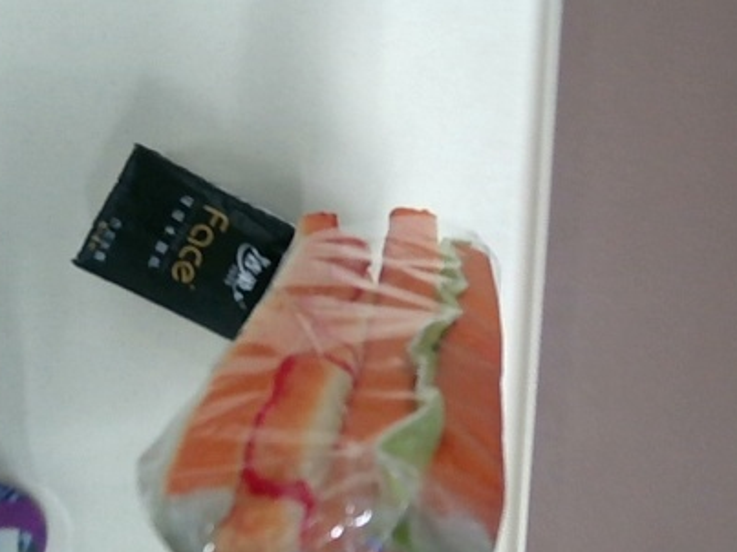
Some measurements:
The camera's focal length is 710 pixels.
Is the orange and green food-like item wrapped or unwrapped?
Wrapped in clear plastic
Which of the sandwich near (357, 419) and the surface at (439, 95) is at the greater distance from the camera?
the surface at (439, 95)
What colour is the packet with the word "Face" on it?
Black
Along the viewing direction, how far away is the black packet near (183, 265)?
28.2 cm
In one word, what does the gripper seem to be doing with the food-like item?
Grasping
